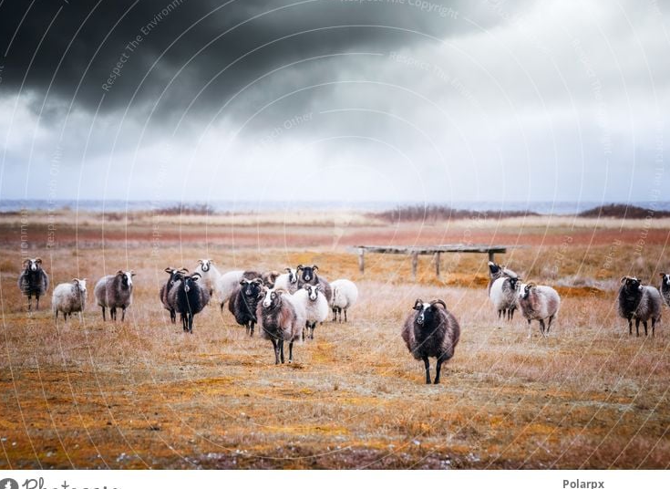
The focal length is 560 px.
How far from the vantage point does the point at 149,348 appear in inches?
585

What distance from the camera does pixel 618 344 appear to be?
14987mm

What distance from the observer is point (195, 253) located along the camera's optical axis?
4154 cm

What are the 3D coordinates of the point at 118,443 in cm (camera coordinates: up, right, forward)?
(-333, -362, 929)

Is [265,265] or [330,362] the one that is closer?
[330,362]

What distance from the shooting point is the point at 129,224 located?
60895 millimetres

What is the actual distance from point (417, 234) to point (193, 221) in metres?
29.1

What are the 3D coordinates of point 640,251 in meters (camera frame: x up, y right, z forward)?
(-0.38, 16.74, 30.24)

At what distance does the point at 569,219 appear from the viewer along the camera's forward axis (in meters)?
51.1

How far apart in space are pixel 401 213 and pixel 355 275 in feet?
94.2

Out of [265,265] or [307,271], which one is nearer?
[307,271]

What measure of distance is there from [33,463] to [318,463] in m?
4.62

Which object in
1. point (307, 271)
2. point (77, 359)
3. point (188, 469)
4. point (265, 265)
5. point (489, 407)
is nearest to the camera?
point (188, 469)

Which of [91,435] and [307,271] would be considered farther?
[307,271]

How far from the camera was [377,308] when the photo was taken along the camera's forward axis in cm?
2117

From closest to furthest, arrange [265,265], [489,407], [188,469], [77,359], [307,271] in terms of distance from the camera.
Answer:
[188,469], [489,407], [77,359], [307,271], [265,265]

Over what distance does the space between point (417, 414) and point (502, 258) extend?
26.4 meters

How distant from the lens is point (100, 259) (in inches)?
1441

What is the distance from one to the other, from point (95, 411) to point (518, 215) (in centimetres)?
5796

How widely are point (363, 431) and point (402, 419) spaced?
31.6 inches

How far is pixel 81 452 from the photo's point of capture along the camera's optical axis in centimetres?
908

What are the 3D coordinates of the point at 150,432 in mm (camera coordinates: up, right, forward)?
(-3249, -3175, 9602)

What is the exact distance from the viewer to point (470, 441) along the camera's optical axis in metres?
9.44
